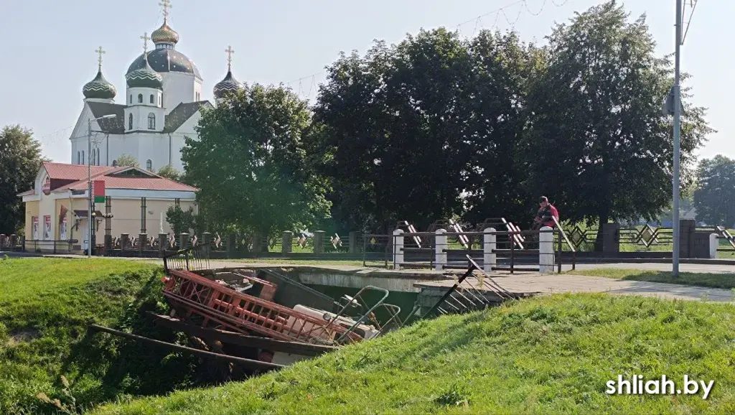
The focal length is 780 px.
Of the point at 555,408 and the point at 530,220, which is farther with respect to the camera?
the point at 530,220

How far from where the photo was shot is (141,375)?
50.4 ft

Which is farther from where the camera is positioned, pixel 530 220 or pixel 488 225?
pixel 530 220

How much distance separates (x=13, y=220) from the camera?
65.1 m

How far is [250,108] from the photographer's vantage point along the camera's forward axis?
4753 cm

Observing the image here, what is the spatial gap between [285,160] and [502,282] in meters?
33.5

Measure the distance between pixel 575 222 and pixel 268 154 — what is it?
1996 centimetres

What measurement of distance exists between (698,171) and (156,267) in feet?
88.8

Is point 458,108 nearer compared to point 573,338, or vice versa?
point 573,338

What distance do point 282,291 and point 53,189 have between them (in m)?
39.7

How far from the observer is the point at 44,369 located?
568 inches

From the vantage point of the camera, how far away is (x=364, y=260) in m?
22.9

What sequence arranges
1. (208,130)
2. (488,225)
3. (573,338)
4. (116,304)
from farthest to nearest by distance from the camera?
1. (208,130)
2. (488,225)
3. (116,304)
4. (573,338)

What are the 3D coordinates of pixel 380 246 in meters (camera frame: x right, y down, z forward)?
(0.68, 2.01, 40.12)

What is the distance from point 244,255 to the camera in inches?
1492

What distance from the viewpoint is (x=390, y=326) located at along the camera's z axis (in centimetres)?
1543

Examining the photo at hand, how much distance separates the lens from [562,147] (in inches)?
1296

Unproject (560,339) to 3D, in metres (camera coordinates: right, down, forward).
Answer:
(2.23, 1.53, 9.03)

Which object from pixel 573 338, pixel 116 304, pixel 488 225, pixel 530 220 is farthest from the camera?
pixel 530 220

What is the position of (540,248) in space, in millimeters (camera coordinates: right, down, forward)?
(3857, 902, 17344)

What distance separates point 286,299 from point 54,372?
248 inches

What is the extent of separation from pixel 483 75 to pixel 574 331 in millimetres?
29815

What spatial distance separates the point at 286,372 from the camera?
9.91m
